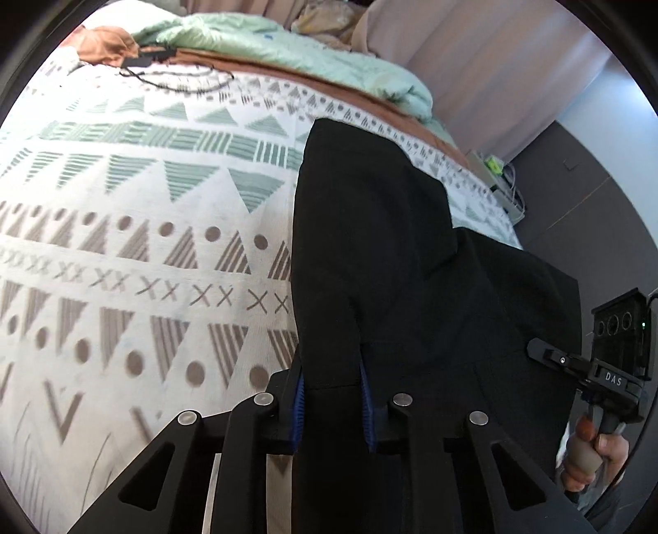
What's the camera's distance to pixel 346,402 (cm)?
10.1cm
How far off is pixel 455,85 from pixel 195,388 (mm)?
1606mm
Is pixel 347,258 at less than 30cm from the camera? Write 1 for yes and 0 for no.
1
